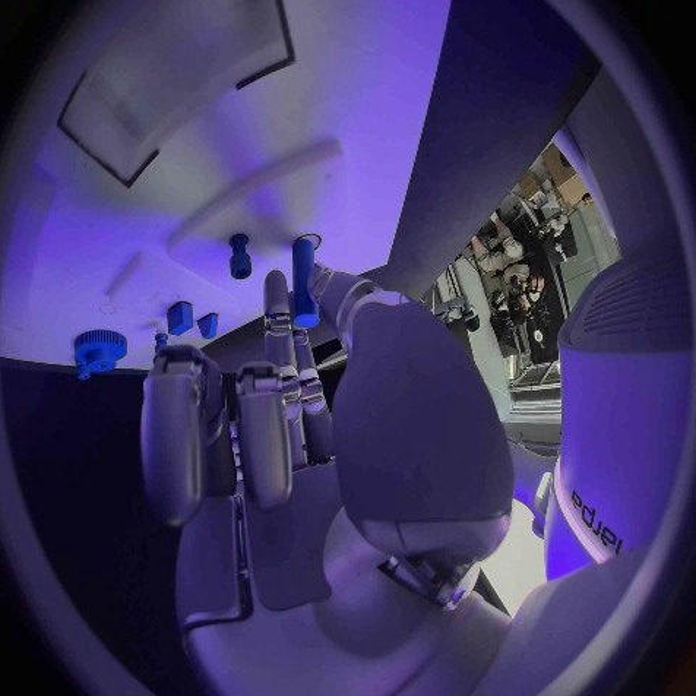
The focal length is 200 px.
**Determine whether point (339, 173) is positioned farther from the camera than point (402, 287). Return a boolean.**
false

**Please tell me the depth of point (411, 250) as seen from the camera. (in centimetres) Tell me briefly.**
Depth: 23.8 centimetres.

**How do point (275, 186) and point (266, 231) compare, which is closer to the camera? Tell me briefly.**
Point (275, 186) is in front.

**Which one is farther, camera-wise: point (193, 196) or point (326, 196)? Tell me briefly.**
Point (326, 196).

**Point (326, 196) is how far from point (275, 186)? (in centimetres) Tell me briefly.**
Somewhere around 3.3 centimetres.

**Compute the norm of the vector from point (411, 250) to point (193, 196). (in centimetres) Tell me briefly.**
Looks like 23.7 centimetres.

